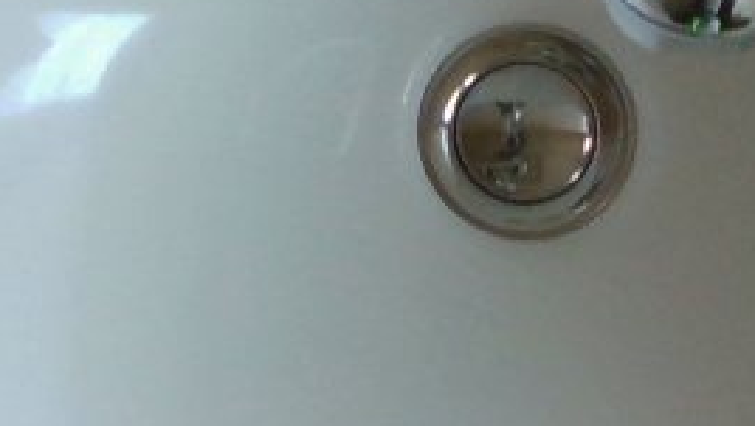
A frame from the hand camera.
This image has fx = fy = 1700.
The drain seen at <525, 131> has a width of 0.054 m.
